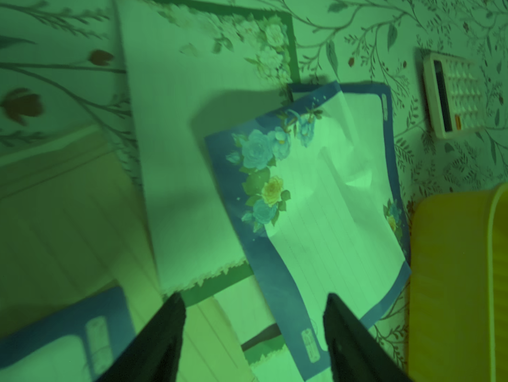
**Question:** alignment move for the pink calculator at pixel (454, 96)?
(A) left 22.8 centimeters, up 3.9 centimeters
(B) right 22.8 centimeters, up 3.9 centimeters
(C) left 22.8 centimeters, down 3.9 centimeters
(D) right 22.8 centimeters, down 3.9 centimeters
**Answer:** B

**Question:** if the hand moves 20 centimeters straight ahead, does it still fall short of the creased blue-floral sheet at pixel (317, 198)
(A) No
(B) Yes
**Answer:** A

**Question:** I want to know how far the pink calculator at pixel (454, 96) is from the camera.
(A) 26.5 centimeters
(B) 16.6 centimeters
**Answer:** A

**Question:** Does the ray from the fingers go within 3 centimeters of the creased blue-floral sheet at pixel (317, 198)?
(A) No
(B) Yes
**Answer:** A

